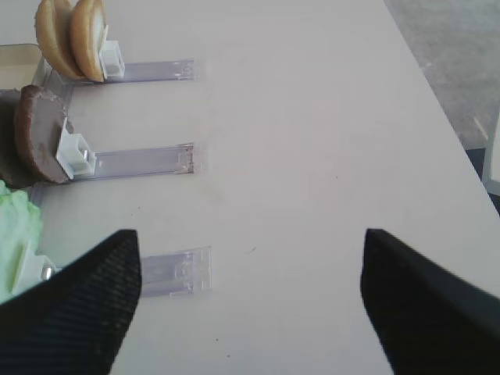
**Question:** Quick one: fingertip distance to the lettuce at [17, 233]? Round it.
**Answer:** 0.24 m in a straight line.

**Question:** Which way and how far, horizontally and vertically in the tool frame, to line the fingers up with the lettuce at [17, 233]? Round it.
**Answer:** It's 0.17 m left and 0.08 m down in the gripper's frame.

